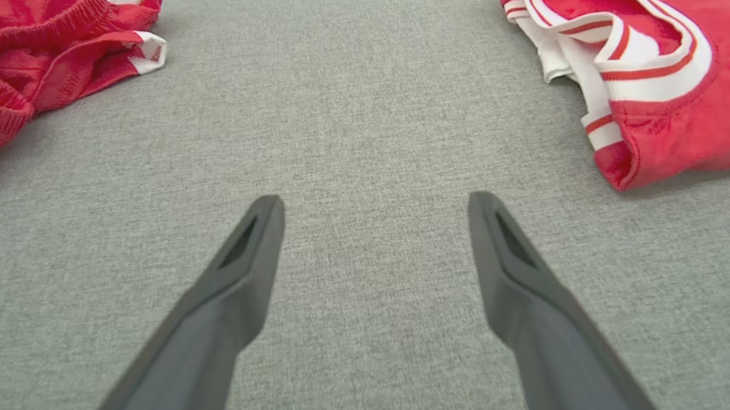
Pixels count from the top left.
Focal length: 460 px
<question>how far away is point (49, 291) from the camera in this shot
I need it in centimetres. Roughly is fine.</question>
<answer>around 18 cm</answer>
<question>Depth reading at point (244, 168) in centimetres? Roughly is fine.</question>
<answer>around 21 cm</answer>
<question>From the viewpoint of this shot, is point (173, 191) under 30 cm away?</question>
<answer>yep</answer>
<question>Between point (173, 191) and point (653, 7), what's the distance in centimetres? Roughly is fine.</question>
<answer>around 26 cm</answer>
<question>depth of point (47, 159)
I need it in centimetres. Roughly is fine.</question>
<answer>around 22 cm</answer>
<question>Estimate how far from the lens point (234, 166) is. I need it in centimetres. Roughly is fine.</question>
<answer>around 21 cm</answer>
